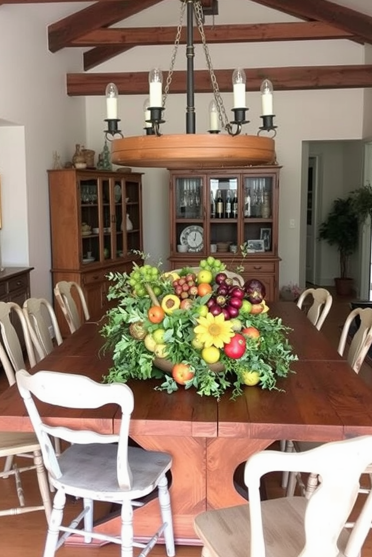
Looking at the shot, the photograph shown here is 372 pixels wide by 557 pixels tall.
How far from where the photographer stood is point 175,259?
6571mm

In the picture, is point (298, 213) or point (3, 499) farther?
point (298, 213)

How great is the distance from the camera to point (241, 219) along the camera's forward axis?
6496mm

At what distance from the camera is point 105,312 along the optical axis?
3702mm

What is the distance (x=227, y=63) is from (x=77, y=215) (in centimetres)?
267

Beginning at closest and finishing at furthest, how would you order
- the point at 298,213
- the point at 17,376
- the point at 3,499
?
the point at 17,376, the point at 3,499, the point at 298,213

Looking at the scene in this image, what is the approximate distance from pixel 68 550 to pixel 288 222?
537 centimetres

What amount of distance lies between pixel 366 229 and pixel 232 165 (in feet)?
17.5

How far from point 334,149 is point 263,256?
3200mm

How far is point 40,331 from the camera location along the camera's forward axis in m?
3.13

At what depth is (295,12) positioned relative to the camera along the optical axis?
20.6 ft

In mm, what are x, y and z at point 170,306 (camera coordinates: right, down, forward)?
(-60, 104, 2175)

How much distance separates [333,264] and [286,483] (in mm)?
6542

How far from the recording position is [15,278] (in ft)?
15.8

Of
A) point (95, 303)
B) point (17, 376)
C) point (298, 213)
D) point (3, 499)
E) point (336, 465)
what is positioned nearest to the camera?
point (336, 465)

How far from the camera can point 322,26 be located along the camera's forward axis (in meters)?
6.10

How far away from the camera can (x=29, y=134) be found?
5333 mm

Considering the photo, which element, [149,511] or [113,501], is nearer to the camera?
[113,501]

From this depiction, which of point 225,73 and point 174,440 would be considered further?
point 225,73

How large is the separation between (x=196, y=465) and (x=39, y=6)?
4.71 metres

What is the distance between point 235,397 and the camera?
2.13 m

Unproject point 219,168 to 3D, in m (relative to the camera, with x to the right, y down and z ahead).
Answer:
(0.36, -1.17, 6.22)

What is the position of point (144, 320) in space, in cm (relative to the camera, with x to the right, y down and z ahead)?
(-16, 16, 221)
